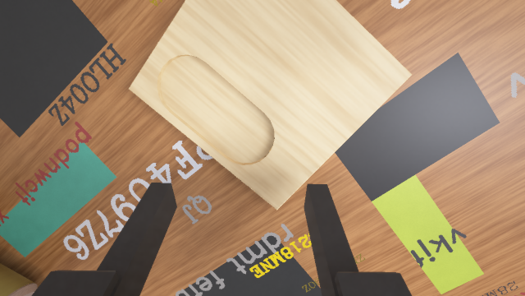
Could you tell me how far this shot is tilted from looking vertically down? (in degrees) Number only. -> 15
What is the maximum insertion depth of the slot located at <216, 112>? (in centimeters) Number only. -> 0.4
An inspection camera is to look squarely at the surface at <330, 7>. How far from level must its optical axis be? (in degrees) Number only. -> 90
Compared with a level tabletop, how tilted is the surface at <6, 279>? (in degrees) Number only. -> 63
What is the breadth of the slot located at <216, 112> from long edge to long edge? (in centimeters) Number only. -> 3.5
